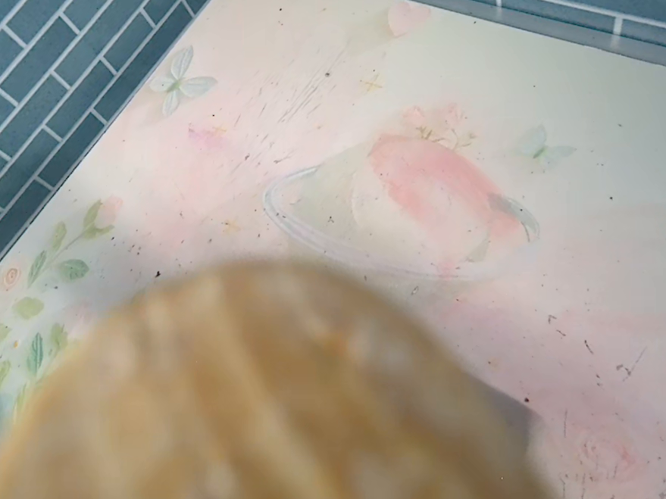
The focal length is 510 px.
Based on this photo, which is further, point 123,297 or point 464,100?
point 123,297

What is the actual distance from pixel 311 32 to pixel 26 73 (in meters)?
0.393

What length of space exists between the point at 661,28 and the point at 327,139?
0.327m

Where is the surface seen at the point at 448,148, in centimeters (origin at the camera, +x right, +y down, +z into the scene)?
(11.3, -9.5, 52.2)

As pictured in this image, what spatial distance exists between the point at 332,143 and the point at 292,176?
5.6cm

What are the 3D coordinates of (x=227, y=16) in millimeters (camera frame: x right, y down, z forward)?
(-156, -320, 713)

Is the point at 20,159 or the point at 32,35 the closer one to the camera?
the point at 32,35

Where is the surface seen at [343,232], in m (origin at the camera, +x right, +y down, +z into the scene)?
(0.008, -0.017, 0.523)

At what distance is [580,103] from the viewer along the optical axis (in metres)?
0.499

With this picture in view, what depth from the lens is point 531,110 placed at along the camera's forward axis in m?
0.511

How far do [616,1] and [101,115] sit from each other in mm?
678

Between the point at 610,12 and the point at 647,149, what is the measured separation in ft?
0.470

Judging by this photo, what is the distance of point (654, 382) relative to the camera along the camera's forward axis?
1.324 feet

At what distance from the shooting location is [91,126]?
0.746 meters

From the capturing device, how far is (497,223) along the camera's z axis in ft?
1.574

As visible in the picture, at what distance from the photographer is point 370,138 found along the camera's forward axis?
55.5 centimetres

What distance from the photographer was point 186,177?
0.618 meters

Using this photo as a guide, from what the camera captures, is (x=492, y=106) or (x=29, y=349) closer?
(x=492, y=106)

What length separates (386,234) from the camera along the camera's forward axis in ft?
1.669

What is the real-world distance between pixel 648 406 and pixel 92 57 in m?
0.744

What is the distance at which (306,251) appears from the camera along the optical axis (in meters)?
0.528

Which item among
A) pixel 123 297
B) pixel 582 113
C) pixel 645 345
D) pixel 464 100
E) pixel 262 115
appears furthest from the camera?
pixel 262 115

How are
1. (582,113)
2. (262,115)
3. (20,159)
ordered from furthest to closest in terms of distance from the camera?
1. (20,159)
2. (262,115)
3. (582,113)
